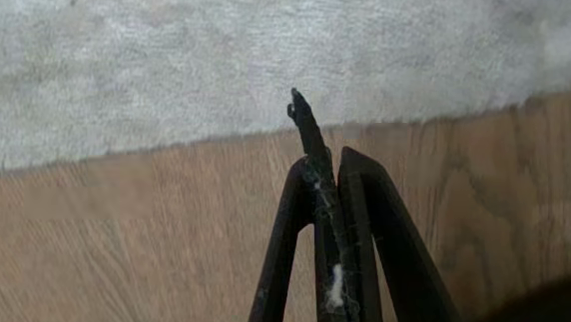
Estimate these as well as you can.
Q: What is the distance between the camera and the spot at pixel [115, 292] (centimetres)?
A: 52.7 cm
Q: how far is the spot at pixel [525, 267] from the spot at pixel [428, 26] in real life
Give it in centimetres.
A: 24.8 cm
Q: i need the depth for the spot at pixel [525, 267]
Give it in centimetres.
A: 55.2 cm
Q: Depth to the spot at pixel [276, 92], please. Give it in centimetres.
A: 44.0 cm
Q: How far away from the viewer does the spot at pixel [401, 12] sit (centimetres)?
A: 41.7 cm
